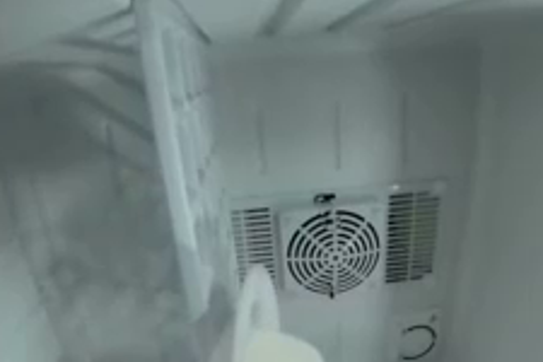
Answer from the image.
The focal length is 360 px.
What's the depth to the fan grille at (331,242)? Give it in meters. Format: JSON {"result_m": 0.294}
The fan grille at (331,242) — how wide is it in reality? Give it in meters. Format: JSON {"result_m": 0.083}
